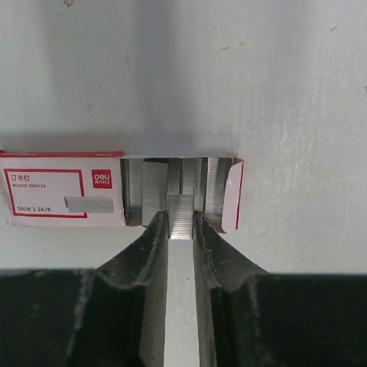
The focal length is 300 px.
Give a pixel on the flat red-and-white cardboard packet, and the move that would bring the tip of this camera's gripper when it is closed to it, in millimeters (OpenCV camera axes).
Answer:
(58, 197), offset (-62, -11, 1)

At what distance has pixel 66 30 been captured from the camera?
135mm

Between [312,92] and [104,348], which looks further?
[312,92]

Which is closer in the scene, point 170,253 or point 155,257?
point 155,257

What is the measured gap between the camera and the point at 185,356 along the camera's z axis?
7.72 inches

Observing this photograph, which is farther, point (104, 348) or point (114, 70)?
point (114, 70)

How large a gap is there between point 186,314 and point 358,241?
0.353 ft

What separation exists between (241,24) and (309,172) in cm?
7.6

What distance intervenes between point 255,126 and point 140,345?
11.0cm

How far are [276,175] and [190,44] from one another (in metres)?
0.074

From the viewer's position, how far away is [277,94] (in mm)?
137

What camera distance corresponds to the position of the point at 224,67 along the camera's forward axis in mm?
135

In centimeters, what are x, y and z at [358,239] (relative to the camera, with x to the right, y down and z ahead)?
(9.3, 3.0, 15.8)

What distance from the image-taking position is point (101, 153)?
147mm

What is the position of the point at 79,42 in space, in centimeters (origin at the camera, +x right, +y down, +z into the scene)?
(-4.7, -6.4, 13.6)

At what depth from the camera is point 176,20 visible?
0.130 m

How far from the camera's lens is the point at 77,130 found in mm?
150

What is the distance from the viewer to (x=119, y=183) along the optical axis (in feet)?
0.477
